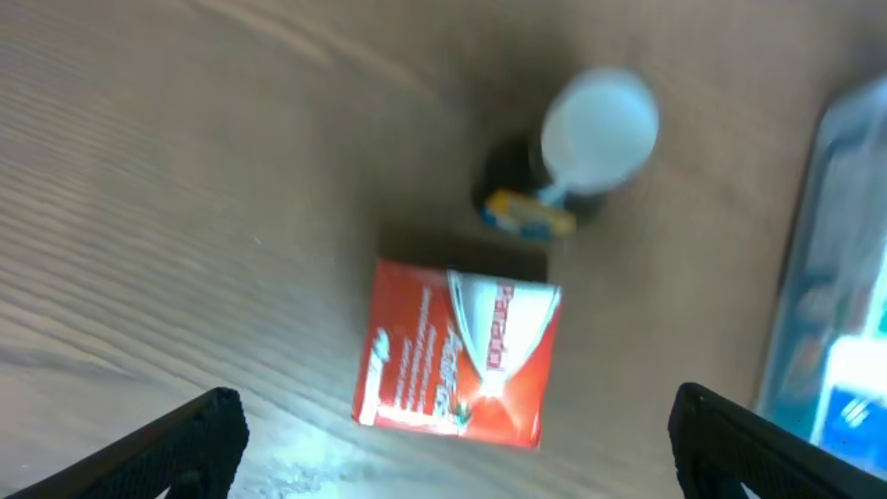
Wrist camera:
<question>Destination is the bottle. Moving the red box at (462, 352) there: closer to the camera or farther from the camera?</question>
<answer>closer</answer>
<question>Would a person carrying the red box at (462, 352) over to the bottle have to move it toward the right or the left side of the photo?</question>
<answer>right</answer>
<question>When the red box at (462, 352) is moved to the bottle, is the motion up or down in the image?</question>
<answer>up</answer>
